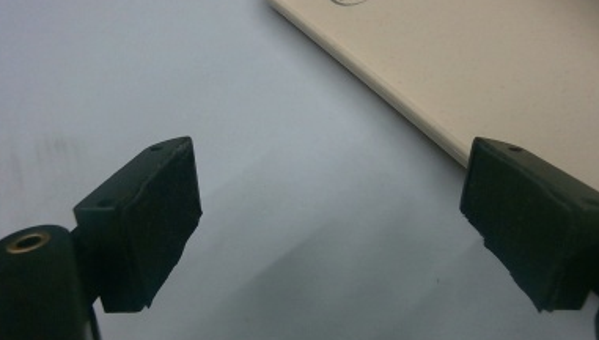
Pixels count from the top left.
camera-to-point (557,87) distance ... 13.0 centimeters.
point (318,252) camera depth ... 12.0 centimeters.
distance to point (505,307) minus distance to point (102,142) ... -6.9 centimeters.
